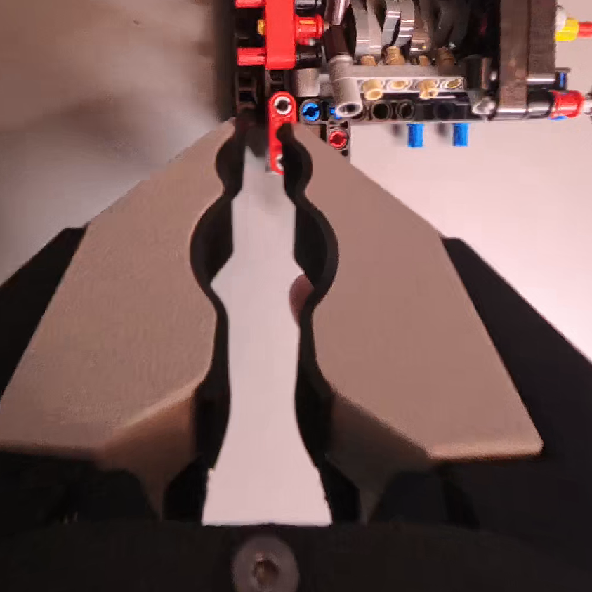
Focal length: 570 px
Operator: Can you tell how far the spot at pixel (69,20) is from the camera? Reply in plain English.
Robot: From the lens, the spot at pixel (69,20) is about 15.7 centimetres away.
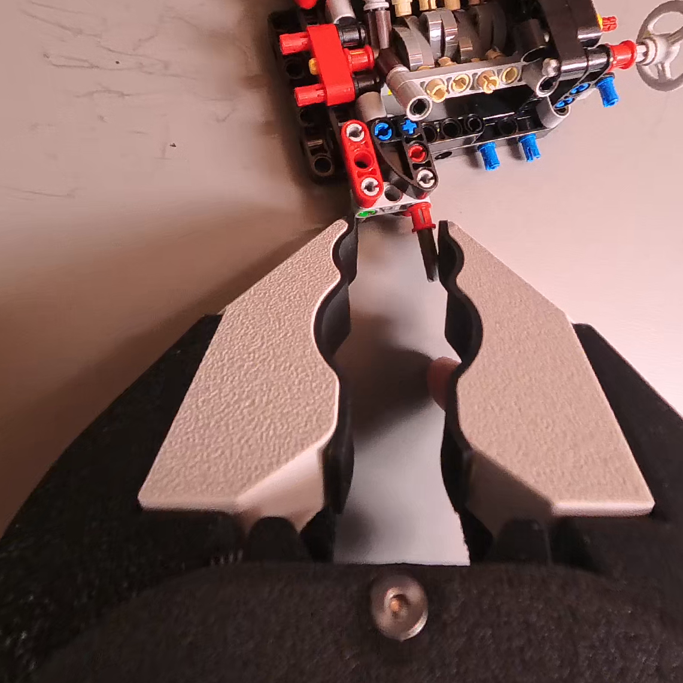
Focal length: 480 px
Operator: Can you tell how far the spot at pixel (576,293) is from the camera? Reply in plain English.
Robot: From the lens, the spot at pixel (576,293) is about 15.7 centimetres away.
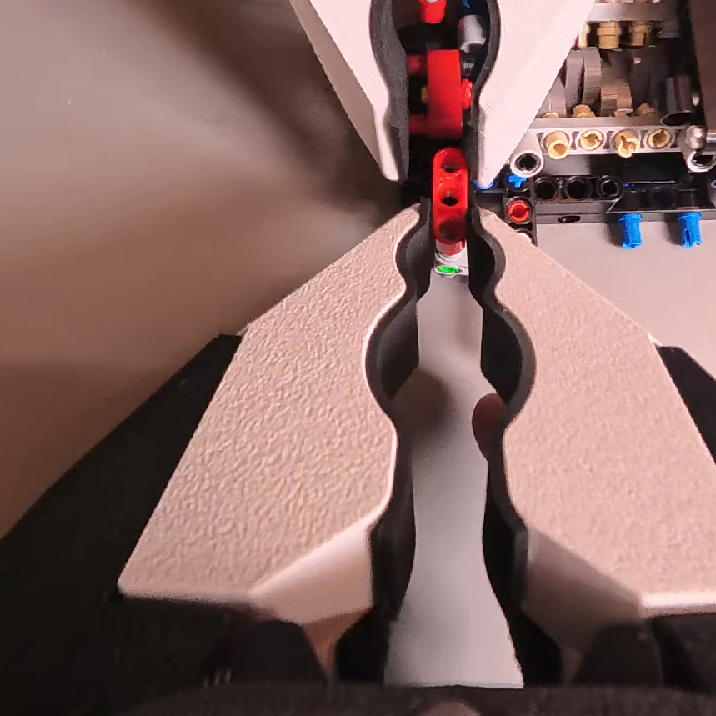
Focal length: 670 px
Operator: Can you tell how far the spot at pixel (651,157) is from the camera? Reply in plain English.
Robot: From the lens, the spot at pixel (651,157) is about 15.5 centimetres away.
